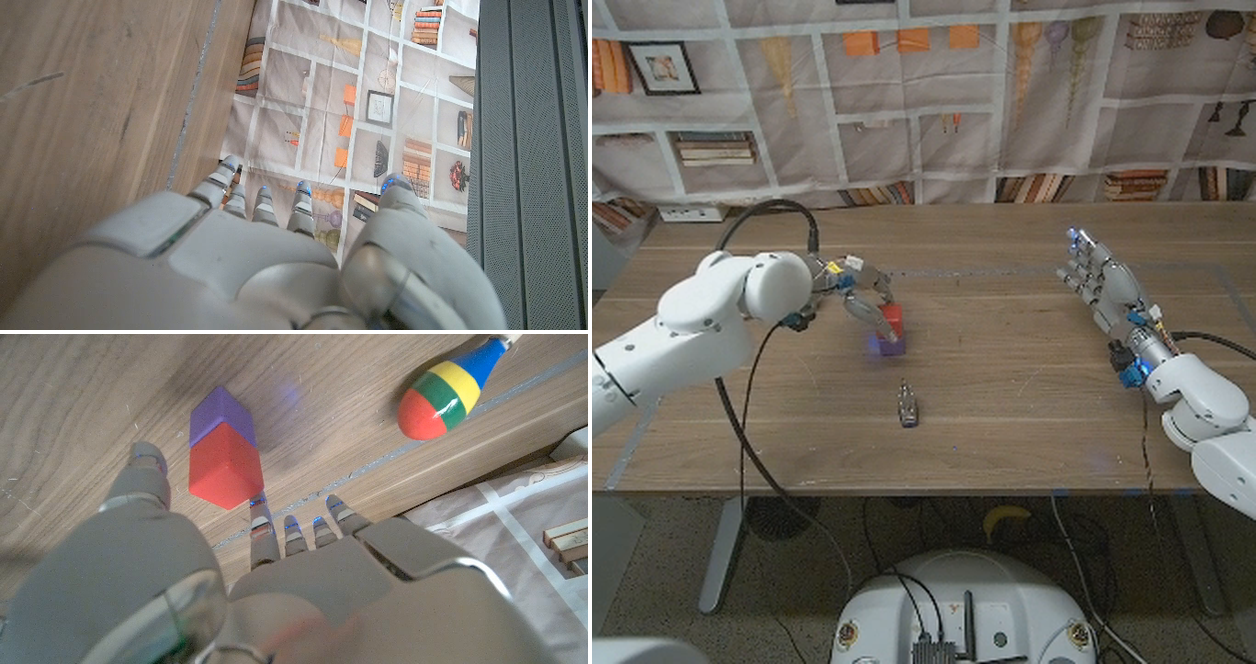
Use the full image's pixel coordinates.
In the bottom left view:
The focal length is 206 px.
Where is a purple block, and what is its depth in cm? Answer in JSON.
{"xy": [221, 421], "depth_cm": 15.4}
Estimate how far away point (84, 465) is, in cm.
20.9
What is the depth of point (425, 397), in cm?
18.4
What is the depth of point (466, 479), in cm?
43.0
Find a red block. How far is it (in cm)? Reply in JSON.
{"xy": [225, 466], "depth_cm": 13.6}
